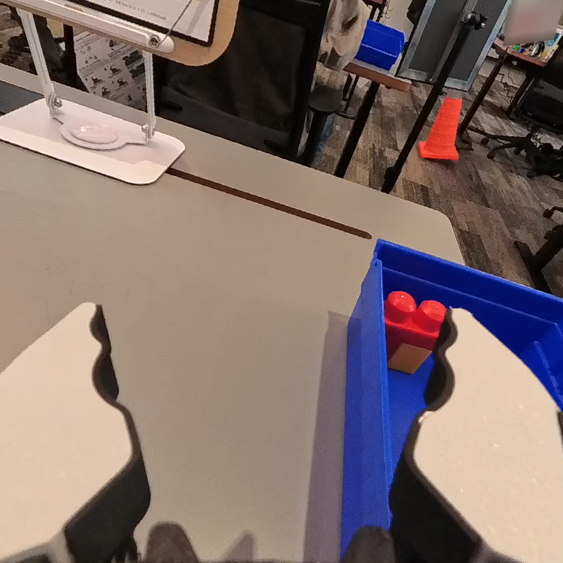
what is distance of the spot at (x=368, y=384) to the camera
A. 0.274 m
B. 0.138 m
A
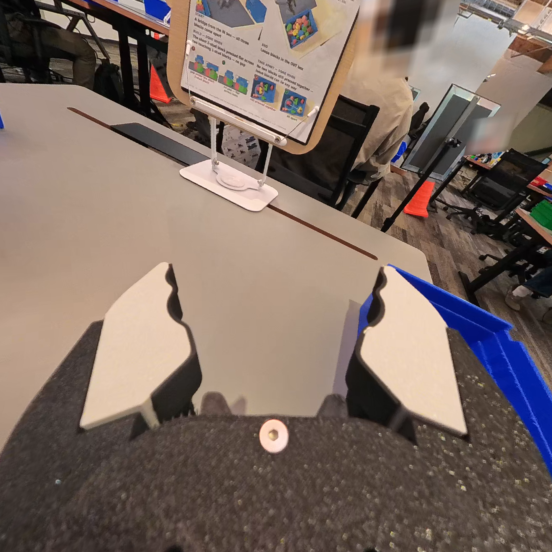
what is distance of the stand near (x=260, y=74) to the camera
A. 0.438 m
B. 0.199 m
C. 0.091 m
A
